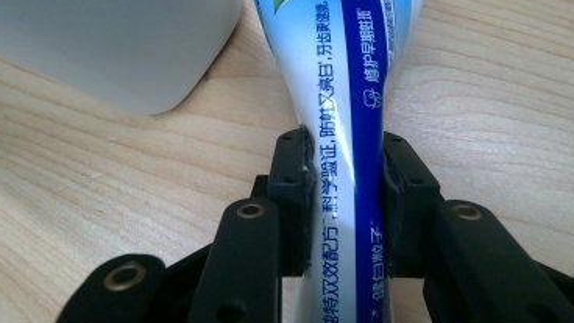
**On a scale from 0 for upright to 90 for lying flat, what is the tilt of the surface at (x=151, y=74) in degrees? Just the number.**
0

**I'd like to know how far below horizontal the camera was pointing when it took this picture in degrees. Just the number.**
76

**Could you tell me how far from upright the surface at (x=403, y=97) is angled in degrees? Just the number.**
90

